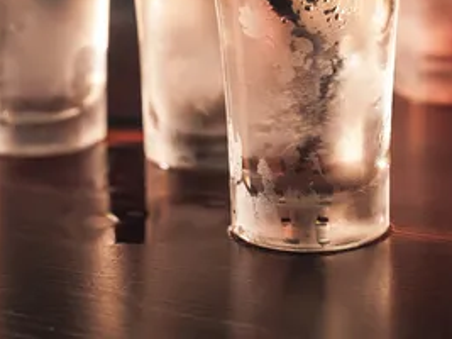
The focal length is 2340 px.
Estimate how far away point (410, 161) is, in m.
0.55
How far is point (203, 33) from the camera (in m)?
0.55
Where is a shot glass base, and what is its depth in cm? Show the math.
Pixel: (312, 221)
Endpoints: (232, 222), (390, 219)
Span in pixels = sqrt((390 - 232)**2 + (222 - 219)**2) = 158 px
Real span ~ 3.3 cm
Distance = focal length * real span / span in pixels = 2340 * 3.3 / 158 = 48.9 cm
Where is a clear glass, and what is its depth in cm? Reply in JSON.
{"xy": [308, 58], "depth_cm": 48.5}
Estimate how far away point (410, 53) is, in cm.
62.4
